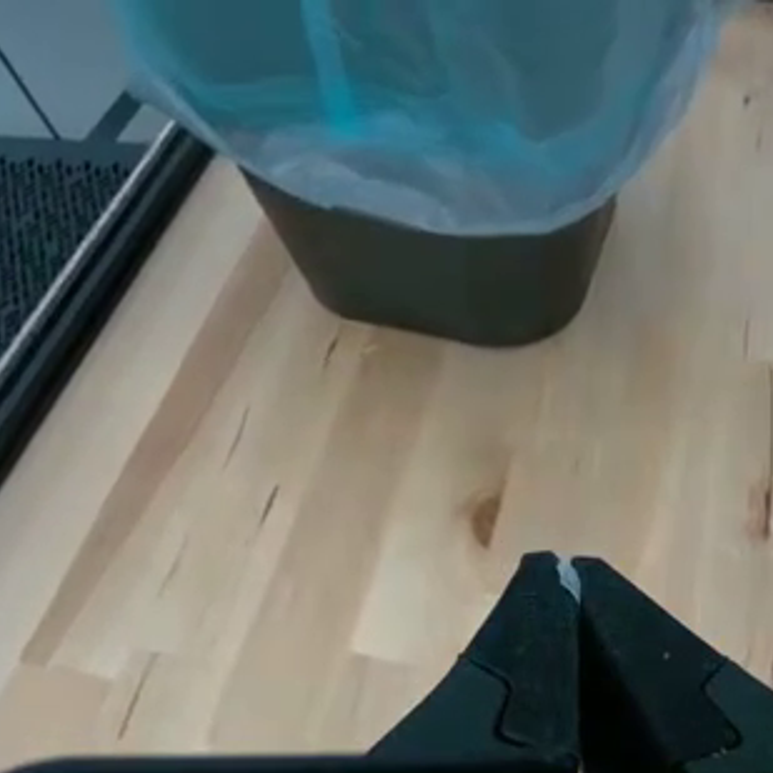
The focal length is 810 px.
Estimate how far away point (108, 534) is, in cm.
35.8
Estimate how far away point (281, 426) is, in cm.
38.7
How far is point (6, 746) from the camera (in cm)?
30.9
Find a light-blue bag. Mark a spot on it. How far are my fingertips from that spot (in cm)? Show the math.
Where the fingertips would meet: at (582, 600), depth: about 11.0 cm
Light-blue bag: at (459, 116), depth: about 27.1 cm
Forward = object depth - fingertip depth = 27.1 - 11.0 = 16.1 cm
Right of the fingertips: about -2.6 cm
Down from the fingertips: about -13.4 cm
Total distance = sqrt(forward^2 + right^2 + down^2) = sqrt(16.1^2 + (-2.6)^2 + (-13.4)^2) = 21.1 cm
